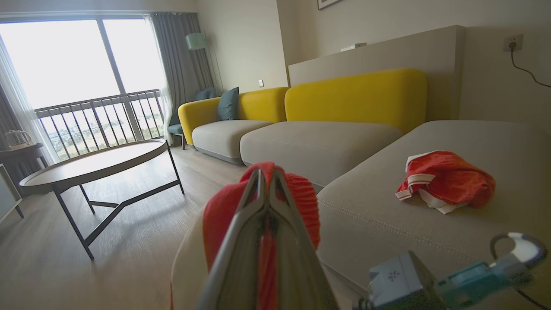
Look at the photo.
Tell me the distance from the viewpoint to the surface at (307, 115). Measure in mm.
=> around 1786 mm
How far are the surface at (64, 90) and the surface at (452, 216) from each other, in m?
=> around 3.559 m
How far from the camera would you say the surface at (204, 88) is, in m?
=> around 3.227 m
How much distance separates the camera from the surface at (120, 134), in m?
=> around 2.806 m
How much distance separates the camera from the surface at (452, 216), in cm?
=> around 45.3 cm
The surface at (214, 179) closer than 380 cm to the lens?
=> yep
